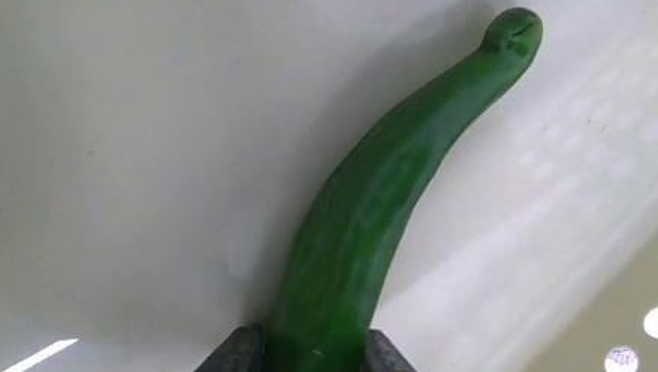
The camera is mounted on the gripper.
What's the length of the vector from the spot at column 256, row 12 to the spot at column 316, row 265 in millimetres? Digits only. 49
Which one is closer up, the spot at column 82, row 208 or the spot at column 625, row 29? spot at column 82, row 208
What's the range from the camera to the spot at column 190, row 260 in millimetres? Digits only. 133
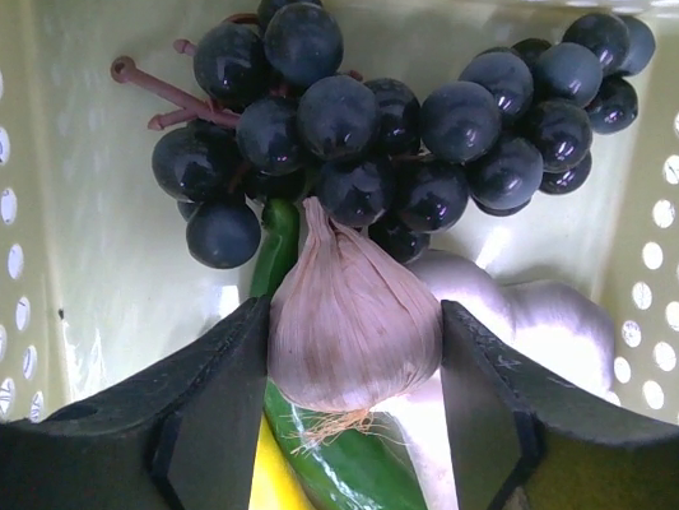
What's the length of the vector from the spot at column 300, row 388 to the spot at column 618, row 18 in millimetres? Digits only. 134
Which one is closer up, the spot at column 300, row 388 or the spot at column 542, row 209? spot at column 300, row 388
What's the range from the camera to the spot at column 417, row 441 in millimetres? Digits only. 175
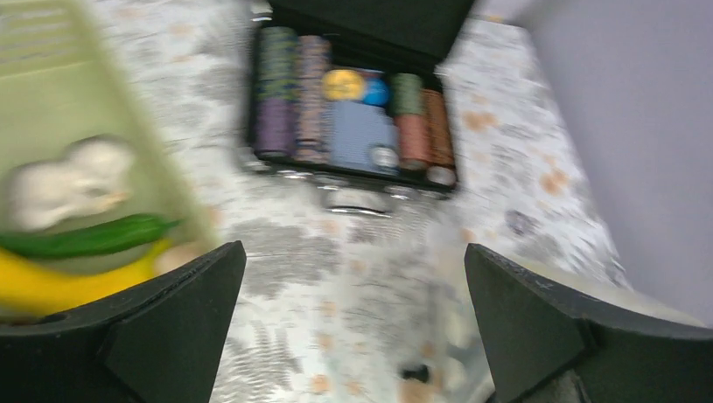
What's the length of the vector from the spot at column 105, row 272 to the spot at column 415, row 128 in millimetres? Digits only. 389
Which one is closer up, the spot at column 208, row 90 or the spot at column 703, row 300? spot at column 208, row 90
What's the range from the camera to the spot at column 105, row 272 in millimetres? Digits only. 339
